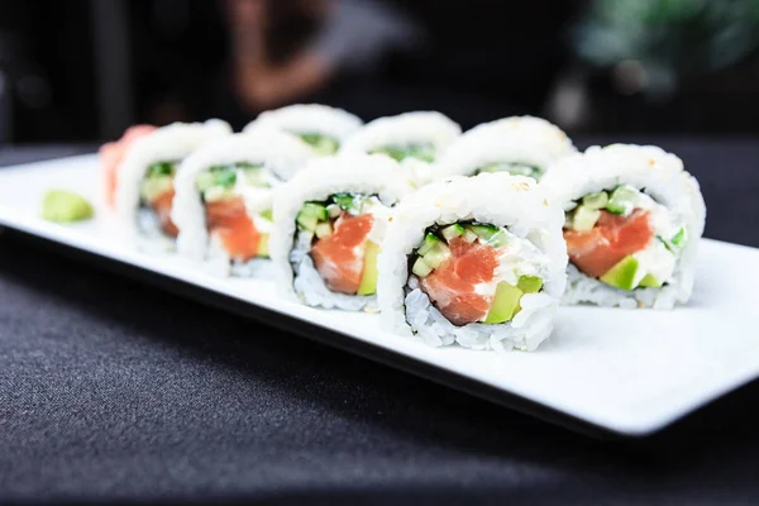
Which is further into the scene, the sushi roll at pixel (473, 265) or point (367, 144)?
point (367, 144)
Compute the depth of point (370, 187) in camera coordinates. Report lengths in cm. Number only.
37.5
Which one's further back, point (125, 383) or point (205, 195)?
point (205, 195)
Determine the distance from the sushi roll at pixel (473, 265) to point (370, 187). Report lengths in cm. Number only.
5.0
Find the distance between point (205, 195) and point (367, 144). Report lengths in cm. Number only.
5.9
